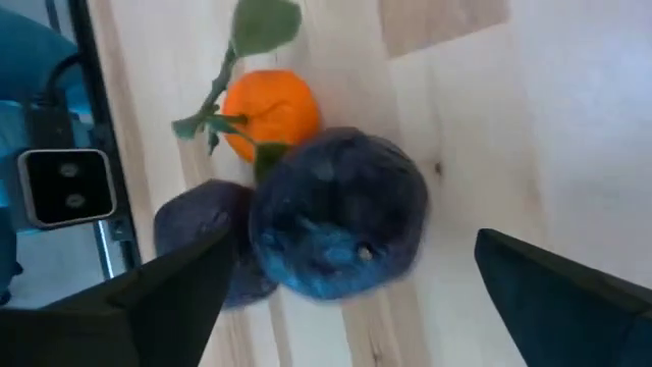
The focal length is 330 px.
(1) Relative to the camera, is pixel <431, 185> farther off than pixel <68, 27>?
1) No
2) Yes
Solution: 1)
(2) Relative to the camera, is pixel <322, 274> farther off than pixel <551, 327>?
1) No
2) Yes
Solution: 2)
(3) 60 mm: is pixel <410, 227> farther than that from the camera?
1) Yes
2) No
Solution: 1)
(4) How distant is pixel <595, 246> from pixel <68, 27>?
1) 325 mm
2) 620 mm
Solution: 1)
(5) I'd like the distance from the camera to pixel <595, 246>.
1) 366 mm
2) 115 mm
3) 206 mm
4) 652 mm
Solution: 2)
